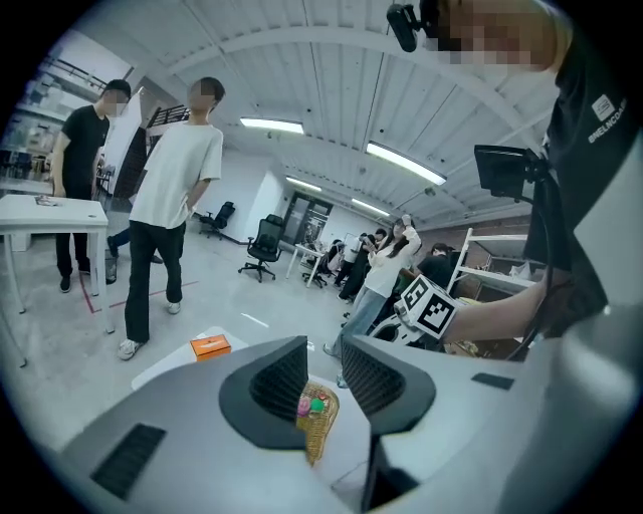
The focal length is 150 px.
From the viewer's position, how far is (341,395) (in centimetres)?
57.0

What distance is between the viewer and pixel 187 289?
53.49 inches

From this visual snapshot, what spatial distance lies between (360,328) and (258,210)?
14.415 ft

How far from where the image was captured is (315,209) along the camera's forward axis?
484.0 cm

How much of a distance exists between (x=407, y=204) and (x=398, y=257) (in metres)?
3.301

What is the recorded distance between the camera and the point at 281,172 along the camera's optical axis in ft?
15.113

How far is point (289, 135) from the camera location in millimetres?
2638

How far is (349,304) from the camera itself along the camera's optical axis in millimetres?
3090

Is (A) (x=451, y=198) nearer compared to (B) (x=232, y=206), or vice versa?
(A) (x=451, y=198)

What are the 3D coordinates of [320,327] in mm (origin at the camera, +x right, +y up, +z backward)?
(-34, -894, -1884)

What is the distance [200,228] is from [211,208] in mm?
815

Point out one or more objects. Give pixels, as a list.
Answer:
- basket [317,429]

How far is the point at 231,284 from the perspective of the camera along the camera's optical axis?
6.425ft

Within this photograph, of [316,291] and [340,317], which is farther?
[316,291]

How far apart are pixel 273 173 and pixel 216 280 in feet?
12.562

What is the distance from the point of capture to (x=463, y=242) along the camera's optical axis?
228.1 centimetres

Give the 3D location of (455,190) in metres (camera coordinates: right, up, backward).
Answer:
(2.434, 1.284, -2.130)

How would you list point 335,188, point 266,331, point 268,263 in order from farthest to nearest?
point 335,188 > point 268,263 > point 266,331
